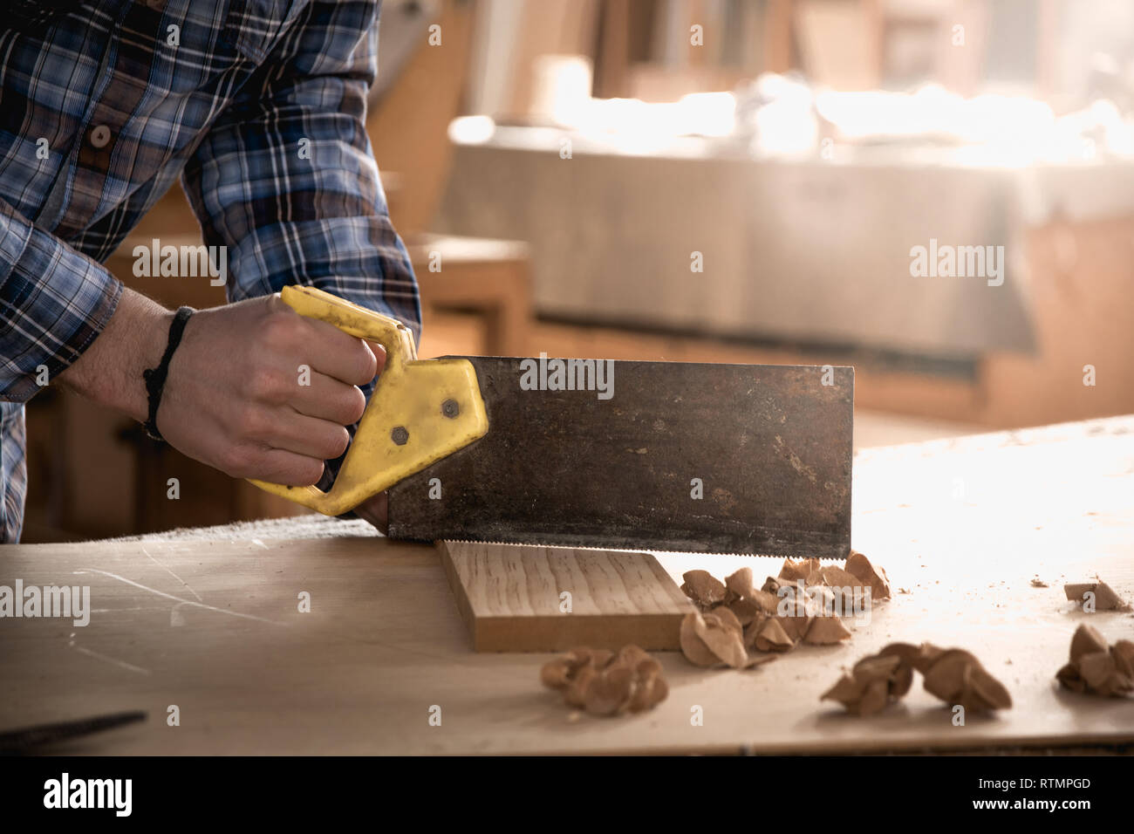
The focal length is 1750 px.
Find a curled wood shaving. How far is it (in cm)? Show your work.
Pixel: (899, 680)
Endpoints: (823, 695), (999, 682)
Size in pixels = sqrt((999 - 823)**2 + (695 - 682)**2) = 176 px
Real size ~ 9.8 cm
Distance from the camera = focal length * real size / size in pixels = 1750 * 9.8 / 176 = 97.4 cm
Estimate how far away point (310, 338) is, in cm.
113.4
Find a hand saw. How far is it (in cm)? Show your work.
Pixel: (593, 451)
Endpoints: (253, 482), (847, 474)
Size in pixels = sqrt((847 - 253)**2 + (482 - 474)**2) = 594 px
Real size ~ 39.1 cm
Distance from the camera = focal length * real size / size in pixels = 1750 * 39.1 / 594 = 115.2 cm
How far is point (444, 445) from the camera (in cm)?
115.4
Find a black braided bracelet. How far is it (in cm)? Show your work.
Pixel: (163, 370)
Endpoints: (146, 433), (181, 308)
Size in pixels = sqrt((181 - 146)**2 + (433 - 308)**2) = 130 px
Real size ~ 8.7 cm
Distance from the camera = focal length * real size / size in pixels = 1750 * 8.7 / 130 = 117.1 cm
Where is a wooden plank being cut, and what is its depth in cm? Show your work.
Pixel: (563, 598)
Endpoints: (449, 584), (690, 610)
Size in pixels = sqrt((690 - 449)**2 + (610 - 584)**2) = 242 px
Real size ~ 14.8 cm
Distance from the camera = focal length * real size / size in pixels = 1750 * 14.8 / 242 = 107.0 cm
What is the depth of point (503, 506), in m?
1.172
